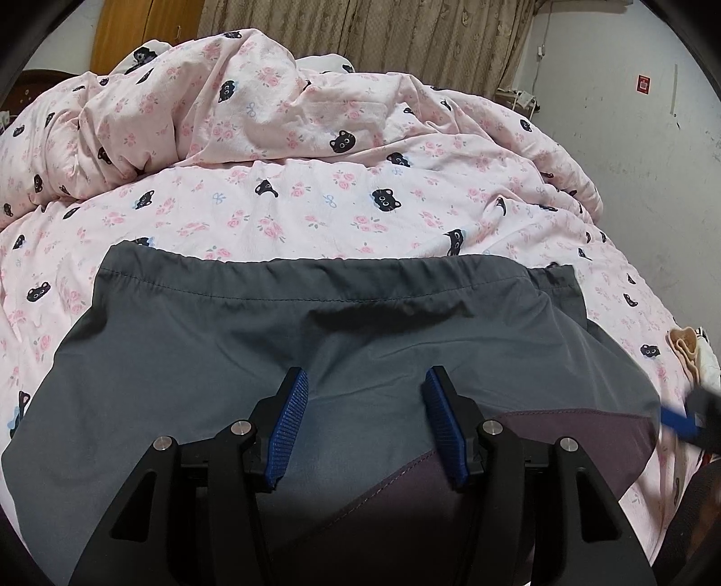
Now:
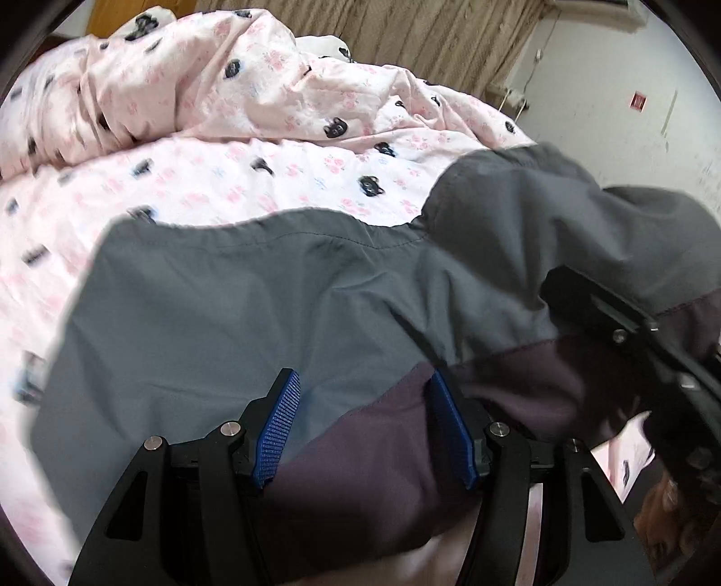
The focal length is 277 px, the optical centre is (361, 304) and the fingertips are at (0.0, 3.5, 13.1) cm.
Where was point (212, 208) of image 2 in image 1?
[212, 235]
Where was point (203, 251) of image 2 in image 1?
[202, 281]
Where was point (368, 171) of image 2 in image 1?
[382, 184]
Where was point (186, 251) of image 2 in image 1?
[184, 281]
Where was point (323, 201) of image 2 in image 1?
[334, 220]
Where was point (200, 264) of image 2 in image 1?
[200, 294]
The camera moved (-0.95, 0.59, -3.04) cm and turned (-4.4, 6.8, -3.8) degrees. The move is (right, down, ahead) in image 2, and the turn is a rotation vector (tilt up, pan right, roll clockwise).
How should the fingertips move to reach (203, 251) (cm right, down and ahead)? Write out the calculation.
Match in image 1: (202, 281)
Lens distortion: too large to triangulate
Estimated depth: about 12.7 cm
Right of the camera: about -8.4 cm
Down from the camera: about -2.8 cm
From the fingertips = (right, down, depth) - fingertips = (-8.4, -2.8, 12.7) - (0.0, 3.5, 13.1) = (-8.4, -6.3, -0.4) cm
Between the fingers? no
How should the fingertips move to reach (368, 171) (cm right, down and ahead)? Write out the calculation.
Match in image 1: (382, 184)
Lens distortion: too large to triangulate
Estimated depth: about 31.0 cm
Right of the camera: about 0.8 cm
Down from the camera: about -16.2 cm
From the fingertips = (right, down, depth) - fingertips = (0.8, -16.2, 31.0) - (0.0, 3.5, 13.1) = (0.8, -19.7, 17.9) cm
Between the fingers? no
